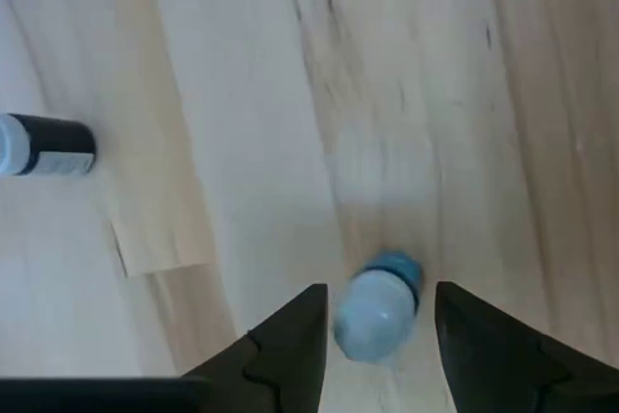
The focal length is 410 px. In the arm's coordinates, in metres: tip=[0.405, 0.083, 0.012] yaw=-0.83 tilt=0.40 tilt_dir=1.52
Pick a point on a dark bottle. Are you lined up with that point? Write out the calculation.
Dark bottle: at (22, 143)
Where the gripper would land: (385, 303)
Error right in the image ≈ -0.105 m
Error up in the image ≈ 0.044 m
Image right, in the arm's axes = (cos(yaw), sin(yaw)) = (cos(-0.83), sin(-0.83)) = (0.675, -0.738)
Image up, in the arm's axes = (-sin(yaw), cos(yaw)) = (0.738, 0.675)
Move = error right * image right + error up * image up = -0.105 * (0.675, -0.738) + 0.044 * (0.738, 0.675) = (-0.038, 0.107) m
Target = tip + move = (0.405, 0.083) + (-0.038, 0.107) = (0.367, 0.190) m
Length of the move = sqrt((-0.038)^2 + 0.107^2) = 0.114 m
Lined up (within 0.02 m)? 0.114 >= 0.02, so no
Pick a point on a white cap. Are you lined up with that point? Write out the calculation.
White cap: at (375, 311)
Where the gripper would land: (385, 303)
Error right in the image ≈ 0.001 m
Error up in the image ≈ 0.002 m
Image right, in the arm's axes = (cos(yaw), sin(yaw)) = (cos(-0.83), sin(-0.83)) = (0.675, -0.738)
Image up, in the arm's axes = (-sin(yaw), cos(yaw)) = (0.738, 0.675)
Move = error right * image right + error up * image up = 0.001 * (0.675, -0.738) + 0.002 * (0.738, 0.675) = (0.002, 0.001) m
Target = tip + move = (0.405, 0.083) + (0.002, 0.001) = (0.407, 0.084) m
Length of the move = sqrt(0.002^2 + 0.001^2) = 0.002 m
Lined up (within 0.02 m)? 0.002 < 0.02, so yes
